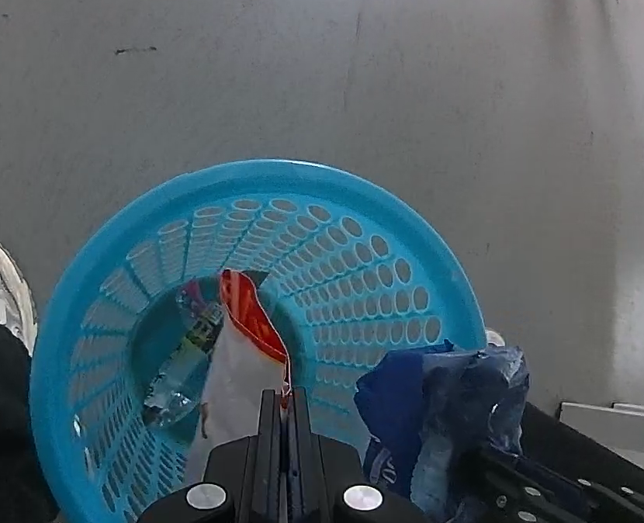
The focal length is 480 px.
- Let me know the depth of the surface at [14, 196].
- about 41.6 centimeters
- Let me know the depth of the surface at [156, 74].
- about 48.5 centimeters
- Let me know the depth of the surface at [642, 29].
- about 92.1 centimeters
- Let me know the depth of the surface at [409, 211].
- about 28.0 centimeters
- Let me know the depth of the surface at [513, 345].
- about 61.0 centimeters
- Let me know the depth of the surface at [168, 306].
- about 46.5 centimeters
